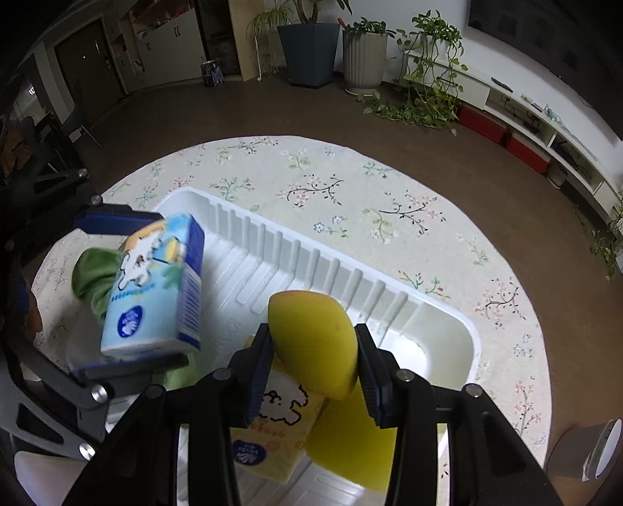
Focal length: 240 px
> How far does the surface at 169,238 lie from the point of view of this shot?
It's 0.105m away.
> Which is more close to camera, the surface at 429,127 or the surface at 252,312?
The surface at 252,312 is nearer the lens.
> Give me the depth of the surface at 319,392.
Roughly 0.093m.
> I'd like the distance from the camera to the surface at 403,246.
Looks like 0.182m.
> Taking depth into account, what's the distance between the surface at 169,238 and the surface at 154,191?
Somewhere around 0.191m.
> the depth at the surface at 154,191?
The camera is 0.232m from the surface at 154,191.
